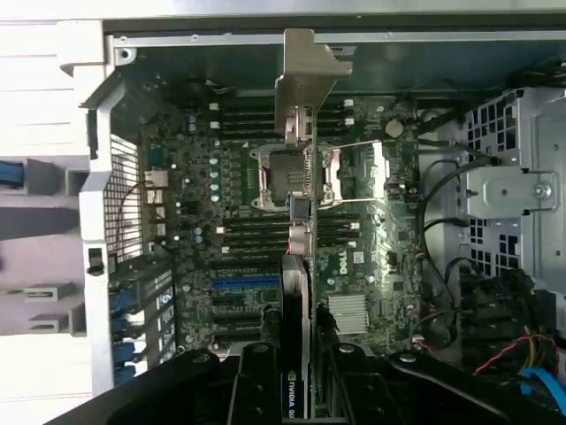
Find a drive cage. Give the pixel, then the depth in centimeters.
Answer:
(517, 189), 32.4 centimeters

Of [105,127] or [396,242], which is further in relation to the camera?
[396,242]

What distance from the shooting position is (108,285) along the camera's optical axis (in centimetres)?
24.6

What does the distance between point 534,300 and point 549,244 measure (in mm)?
55

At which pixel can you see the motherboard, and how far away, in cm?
(231, 240), 39.3 cm

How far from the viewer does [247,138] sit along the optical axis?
393 millimetres

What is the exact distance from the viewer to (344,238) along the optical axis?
397mm

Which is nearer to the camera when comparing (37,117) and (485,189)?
(485,189)

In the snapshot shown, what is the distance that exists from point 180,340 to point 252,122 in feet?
0.86

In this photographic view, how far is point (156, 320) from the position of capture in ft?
1.09

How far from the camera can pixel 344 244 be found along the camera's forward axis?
0.40m

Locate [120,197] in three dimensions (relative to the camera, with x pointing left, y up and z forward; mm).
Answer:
(137, 16, 293)

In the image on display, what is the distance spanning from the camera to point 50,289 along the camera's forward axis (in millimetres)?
380

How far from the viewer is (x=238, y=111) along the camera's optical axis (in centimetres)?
38.9

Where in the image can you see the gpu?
[300,266]

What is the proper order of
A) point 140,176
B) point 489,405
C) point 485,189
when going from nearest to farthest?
point 489,405, point 485,189, point 140,176

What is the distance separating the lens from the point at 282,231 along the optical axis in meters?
0.40

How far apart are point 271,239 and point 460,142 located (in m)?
0.26

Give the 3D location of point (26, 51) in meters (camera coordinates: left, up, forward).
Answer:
(0.299, 0.192, 0.403)

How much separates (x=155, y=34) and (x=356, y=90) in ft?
0.74
